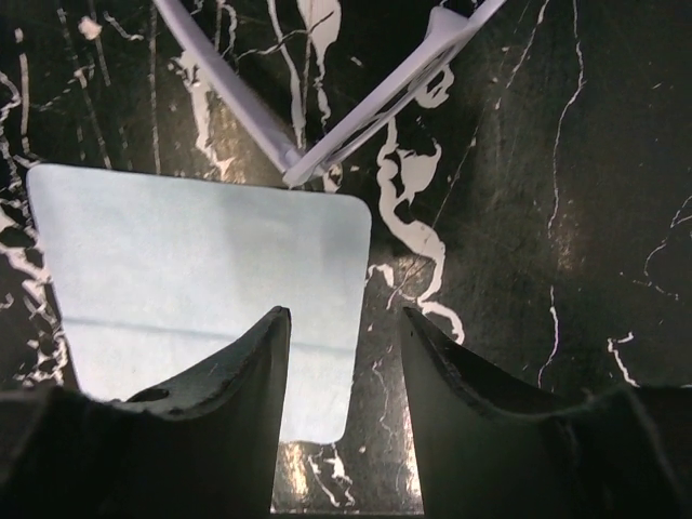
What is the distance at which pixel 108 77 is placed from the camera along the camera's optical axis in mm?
151

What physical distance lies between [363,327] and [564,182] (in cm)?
10.0

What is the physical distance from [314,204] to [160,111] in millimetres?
66

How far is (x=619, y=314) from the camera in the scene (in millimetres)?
178

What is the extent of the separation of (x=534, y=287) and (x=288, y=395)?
126mm

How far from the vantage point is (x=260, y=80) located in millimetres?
148

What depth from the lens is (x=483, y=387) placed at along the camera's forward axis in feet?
0.265

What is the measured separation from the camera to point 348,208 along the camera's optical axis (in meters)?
0.166

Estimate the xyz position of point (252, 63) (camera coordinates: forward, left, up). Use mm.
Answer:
(146, 34, 70)

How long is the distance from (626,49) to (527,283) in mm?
89

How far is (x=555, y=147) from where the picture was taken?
15.1 centimetres

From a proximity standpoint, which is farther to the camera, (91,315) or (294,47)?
(91,315)

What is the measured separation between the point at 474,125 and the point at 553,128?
2.8cm

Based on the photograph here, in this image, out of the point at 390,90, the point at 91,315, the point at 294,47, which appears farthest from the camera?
the point at 91,315

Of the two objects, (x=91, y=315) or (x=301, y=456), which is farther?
(x=301, y=456)

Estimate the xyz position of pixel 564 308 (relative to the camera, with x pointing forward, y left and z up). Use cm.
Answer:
(17.9, -9.1, -1.9)

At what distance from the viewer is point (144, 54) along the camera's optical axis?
0.483ft

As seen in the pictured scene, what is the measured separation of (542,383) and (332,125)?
0.490 feet

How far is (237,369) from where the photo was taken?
9.0cm

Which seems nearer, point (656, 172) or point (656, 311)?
point (656, 172)

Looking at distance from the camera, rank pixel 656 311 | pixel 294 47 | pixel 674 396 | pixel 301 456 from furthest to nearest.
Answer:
pixel 301 456, pixel 656 311, pixel 294 47, pixel 674 396

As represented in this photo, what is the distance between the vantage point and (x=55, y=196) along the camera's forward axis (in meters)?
0.172

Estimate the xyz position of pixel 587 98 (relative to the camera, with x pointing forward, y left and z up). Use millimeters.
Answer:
(143, -81, 56)
